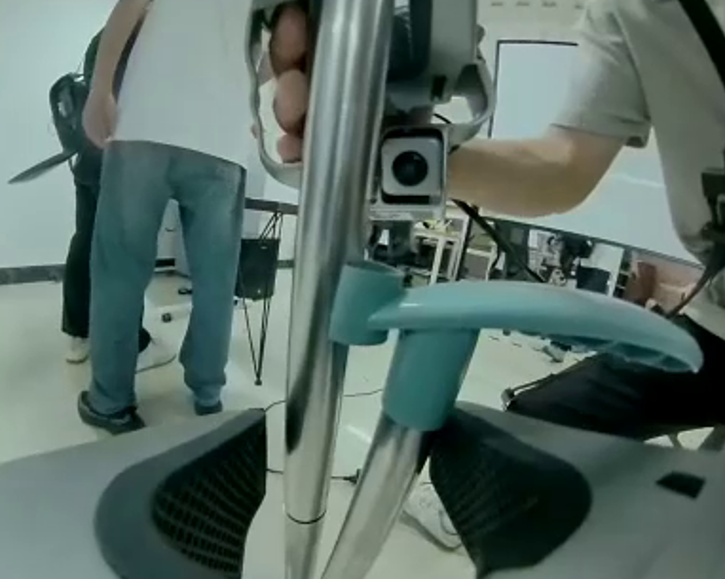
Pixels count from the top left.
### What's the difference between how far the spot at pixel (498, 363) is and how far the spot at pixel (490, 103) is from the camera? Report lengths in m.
1.623

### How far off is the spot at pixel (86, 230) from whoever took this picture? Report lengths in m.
0.800

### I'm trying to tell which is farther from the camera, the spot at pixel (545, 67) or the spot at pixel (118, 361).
spot at pixel (545, 67)

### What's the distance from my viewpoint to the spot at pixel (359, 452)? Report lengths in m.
0.894

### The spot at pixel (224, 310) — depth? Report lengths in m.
0.848

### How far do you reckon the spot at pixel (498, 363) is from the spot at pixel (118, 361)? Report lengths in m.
1.933

